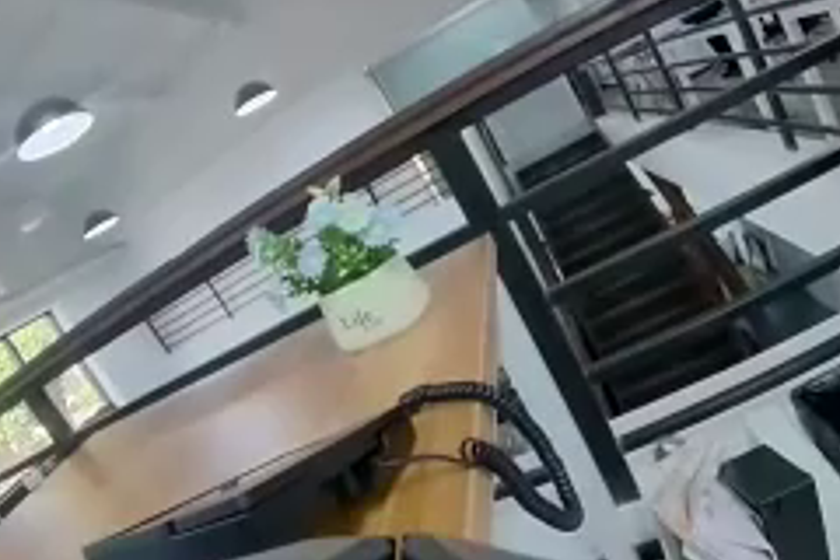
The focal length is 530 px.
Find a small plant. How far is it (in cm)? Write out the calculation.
Position in the image: (348, 232)
Endpoints: (277, 278), (376, 205)
Span in pixels = sqrt((376 - 277)^2 + (278 - 205)^2) = 123 px
Actual span ≈ 13.7 cm
Depth = focal length * actual span / span in pixels = 530 * 13.7 / 123 = 59.0 cm
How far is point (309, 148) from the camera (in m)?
6.851
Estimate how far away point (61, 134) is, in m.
2.887
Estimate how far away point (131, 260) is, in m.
6.994
